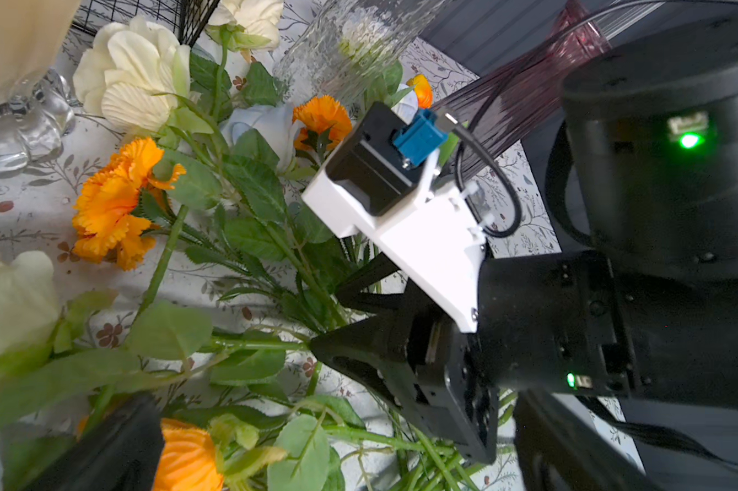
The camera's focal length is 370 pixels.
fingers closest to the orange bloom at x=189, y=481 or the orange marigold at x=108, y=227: orange bloom
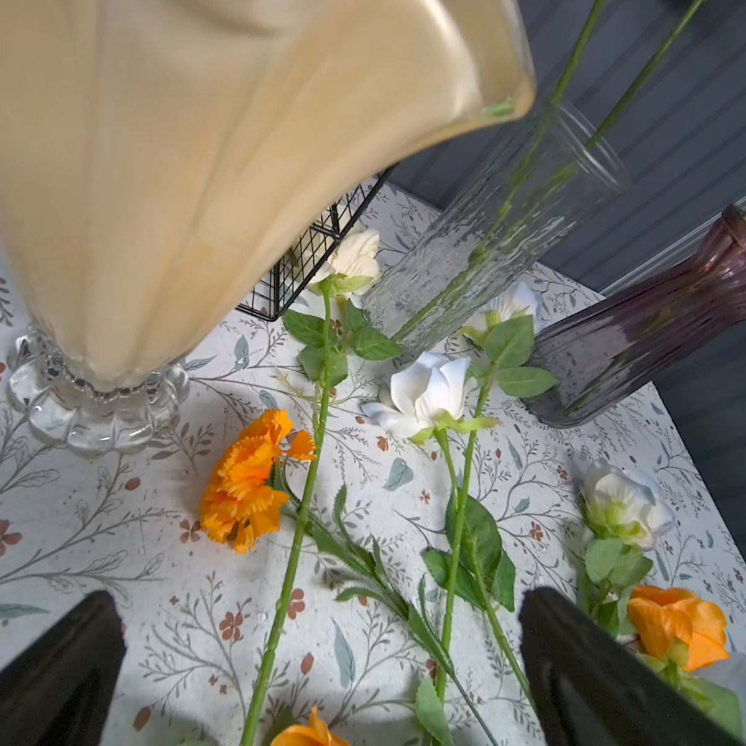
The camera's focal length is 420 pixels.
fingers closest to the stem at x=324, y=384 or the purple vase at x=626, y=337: stem
